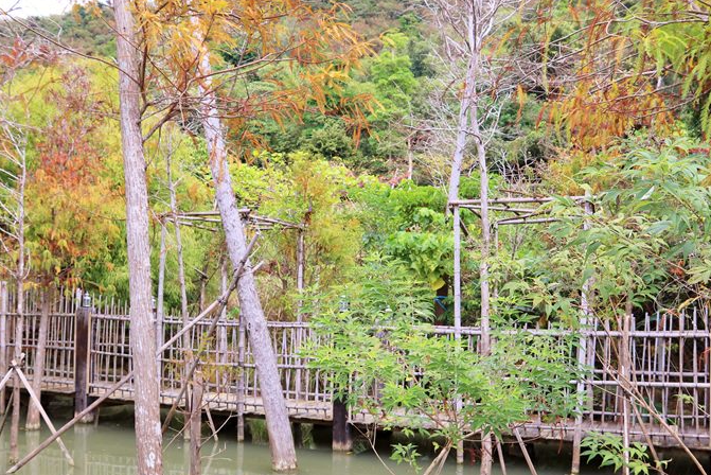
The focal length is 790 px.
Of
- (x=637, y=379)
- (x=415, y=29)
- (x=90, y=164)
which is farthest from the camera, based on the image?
(x=415, y=29)

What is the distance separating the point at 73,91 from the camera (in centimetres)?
981

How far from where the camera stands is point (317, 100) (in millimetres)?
4009

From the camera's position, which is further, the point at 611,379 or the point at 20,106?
the point at 20,106

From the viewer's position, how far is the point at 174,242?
37.7ft

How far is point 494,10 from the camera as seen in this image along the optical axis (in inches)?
335

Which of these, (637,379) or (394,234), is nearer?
(637,379)

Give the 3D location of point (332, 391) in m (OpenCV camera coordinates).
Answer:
(-0.26, 1.75, 8.90)

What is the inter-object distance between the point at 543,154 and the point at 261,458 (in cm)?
1049

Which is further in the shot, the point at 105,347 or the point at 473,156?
the point at 473,156

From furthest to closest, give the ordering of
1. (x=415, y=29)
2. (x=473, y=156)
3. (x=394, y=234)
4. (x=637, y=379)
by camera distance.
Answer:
1. (x=415, y=29)
2. (x=473, y=156)
3. (x=394, y=234)
4. (x=637, y=379)

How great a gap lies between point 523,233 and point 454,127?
414 centimetres

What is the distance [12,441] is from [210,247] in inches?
192

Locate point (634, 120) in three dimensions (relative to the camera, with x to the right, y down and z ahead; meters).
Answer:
(1.32, -0.55, 3.83)

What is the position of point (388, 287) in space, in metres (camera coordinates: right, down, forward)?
(0.28, 0.43, 6.69)

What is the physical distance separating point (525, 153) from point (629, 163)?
1303 centimetres

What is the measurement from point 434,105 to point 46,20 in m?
6.94

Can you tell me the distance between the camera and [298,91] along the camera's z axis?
4.05 metres

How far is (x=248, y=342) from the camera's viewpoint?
9974 millimetres

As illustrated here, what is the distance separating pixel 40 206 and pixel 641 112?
787cm

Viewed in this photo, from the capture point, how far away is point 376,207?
522 inches

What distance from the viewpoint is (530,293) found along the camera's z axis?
5.80 meters

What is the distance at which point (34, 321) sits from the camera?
456 inches
